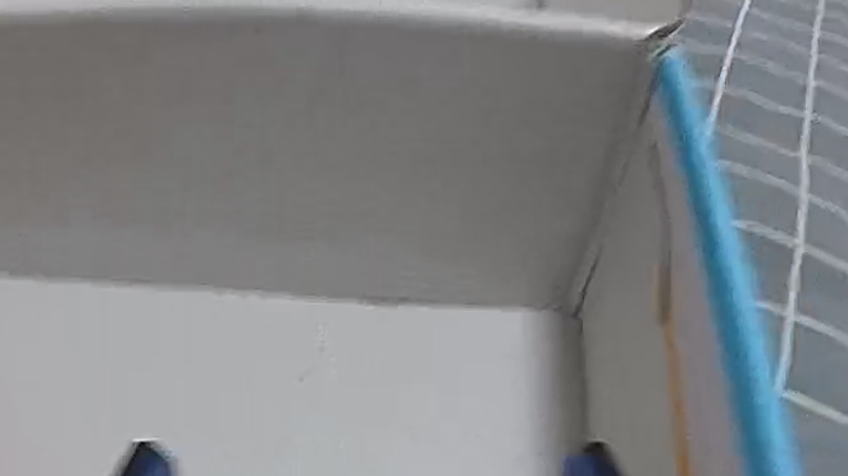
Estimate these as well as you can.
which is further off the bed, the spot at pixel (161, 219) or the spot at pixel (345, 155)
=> spot at pixel (345, 155)
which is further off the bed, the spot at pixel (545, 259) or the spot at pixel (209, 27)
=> spot at pixel (209, 27)
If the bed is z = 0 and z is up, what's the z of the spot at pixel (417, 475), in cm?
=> 0.0
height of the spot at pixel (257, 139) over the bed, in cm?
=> 7.3
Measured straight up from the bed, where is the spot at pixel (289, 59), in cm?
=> 10.3
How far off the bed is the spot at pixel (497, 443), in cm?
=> 0.0
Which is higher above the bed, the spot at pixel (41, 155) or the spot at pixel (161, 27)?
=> spot at pixel (161, 27)
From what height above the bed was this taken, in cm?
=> 22.3
